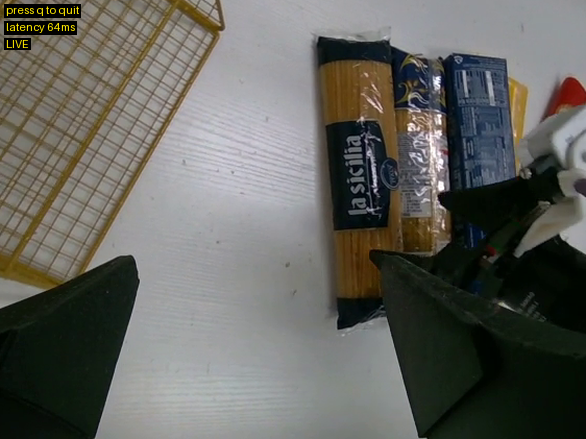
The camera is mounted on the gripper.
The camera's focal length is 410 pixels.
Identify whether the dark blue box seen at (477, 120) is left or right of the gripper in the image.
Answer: Right.
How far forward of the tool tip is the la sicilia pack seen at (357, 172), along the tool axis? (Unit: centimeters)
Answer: Approximately 19.4 cm.
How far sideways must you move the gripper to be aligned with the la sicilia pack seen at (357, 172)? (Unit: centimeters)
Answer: Right by 8.8 cm.
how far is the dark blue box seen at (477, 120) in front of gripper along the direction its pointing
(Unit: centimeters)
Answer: Approximately 27.6 cm.
